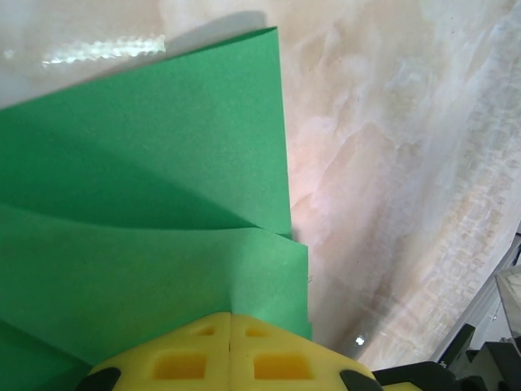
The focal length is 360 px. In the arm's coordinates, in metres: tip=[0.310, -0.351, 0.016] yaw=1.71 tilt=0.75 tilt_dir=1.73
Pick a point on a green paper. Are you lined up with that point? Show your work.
Green paper: at (171, 144)
Where the gripper would land if lowered straight down: (226, 329)
Error right in the image ≈ -0.014 m
Error up in the image ≈ 0.052 m
Image right, in the arm's axes = (cos(yaw), sin(yaw)) = (cos(1.71), sin(1.71)) = (-0.139, 0.990)
Image up, in the arm's axes = (-sin(yaw), cos(yaw)) = (-0.990, -0.139)
Move = error right · image right + error up · image up = -0.014 · (-0.139, 0.990) + 0.052 · (-0.990, -0.139) = (-0.050, -0.021) m
New position = tip + move = (0.310, -0.351) + (-0.050, -0.021) = (0.260, -0.372) m
Distance to move = √((-0.050)² + (-0.021)²) = 0.054 m
Lined up (within 0.02 m)? 0.054 ≥ 0.02, so no
